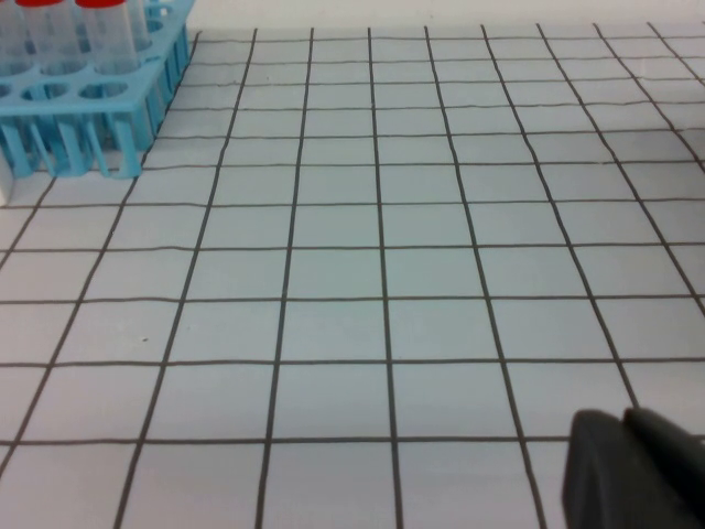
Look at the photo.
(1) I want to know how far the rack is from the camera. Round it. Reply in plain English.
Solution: Depth: 35 centimeters.
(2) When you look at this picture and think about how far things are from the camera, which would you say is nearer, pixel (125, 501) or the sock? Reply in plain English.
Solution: I can't tell, because I don't see any sock.
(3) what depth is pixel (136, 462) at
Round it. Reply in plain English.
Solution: It's about 25 centimeters away.
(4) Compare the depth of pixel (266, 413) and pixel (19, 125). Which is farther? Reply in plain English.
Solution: I'd go with pixel (19, 125).
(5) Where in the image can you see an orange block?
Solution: No orange block in view, so I can't say.
